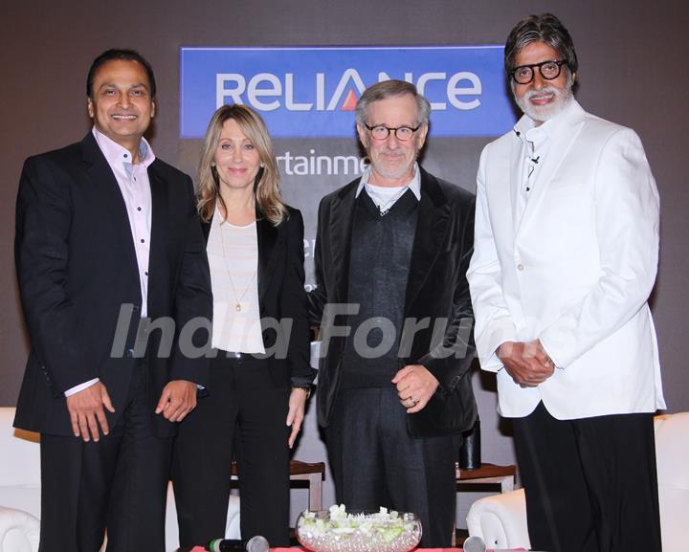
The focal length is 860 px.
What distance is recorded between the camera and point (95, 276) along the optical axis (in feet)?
9.08

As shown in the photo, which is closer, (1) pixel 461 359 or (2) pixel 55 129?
(1) pixel 461 359

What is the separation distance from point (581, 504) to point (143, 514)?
1415mm

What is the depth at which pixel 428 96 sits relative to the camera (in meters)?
4.75

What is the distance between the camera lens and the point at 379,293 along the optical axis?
310 centimetres

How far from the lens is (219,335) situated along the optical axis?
3.13 meters

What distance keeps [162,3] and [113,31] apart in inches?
12.3

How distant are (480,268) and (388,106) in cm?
69

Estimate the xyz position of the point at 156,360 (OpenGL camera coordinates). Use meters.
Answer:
(-0.63, -0.28, -2.88)

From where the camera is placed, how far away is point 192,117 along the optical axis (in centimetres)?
478

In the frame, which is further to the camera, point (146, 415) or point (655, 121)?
point (655, 121)

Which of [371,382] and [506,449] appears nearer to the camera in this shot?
[371,382]

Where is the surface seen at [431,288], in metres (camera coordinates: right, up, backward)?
(0.31, -0.04, -3.07)

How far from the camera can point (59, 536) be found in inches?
104

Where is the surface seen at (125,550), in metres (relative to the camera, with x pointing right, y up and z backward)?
(-0.72, -0.90, -2.81)

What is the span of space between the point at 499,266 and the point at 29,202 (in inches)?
62.3

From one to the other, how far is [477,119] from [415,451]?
2322 mm

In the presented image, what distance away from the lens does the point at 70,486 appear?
2.66 meters

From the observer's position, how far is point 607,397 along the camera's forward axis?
8.48ft

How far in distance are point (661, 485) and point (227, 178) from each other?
2.30 meters

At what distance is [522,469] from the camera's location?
2777mm
